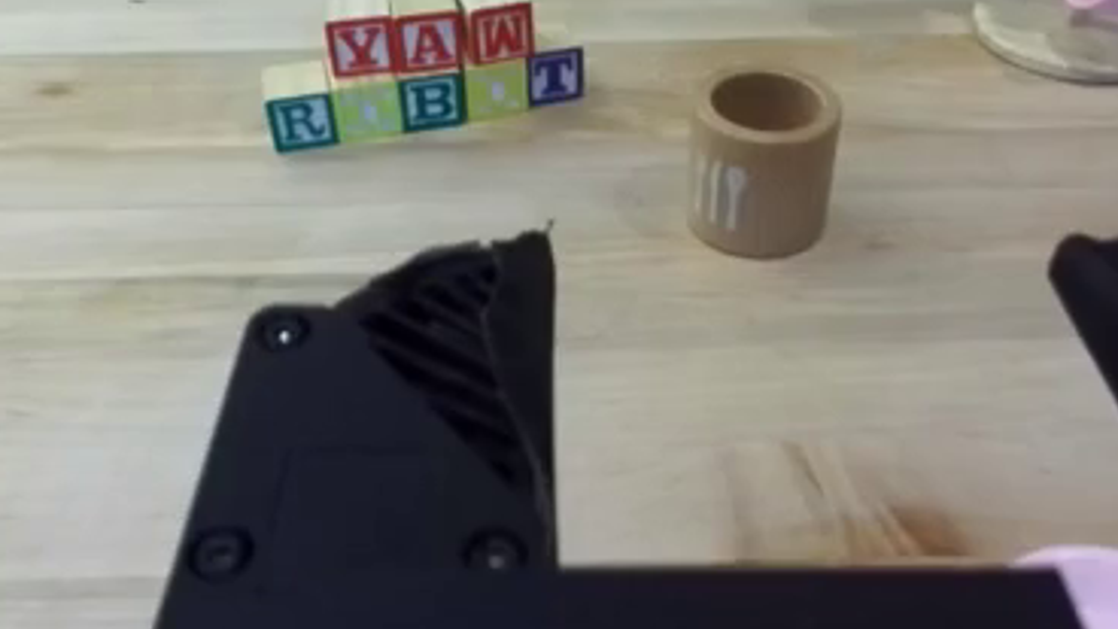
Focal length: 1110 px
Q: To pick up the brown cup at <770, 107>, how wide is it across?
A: 2.2 inches
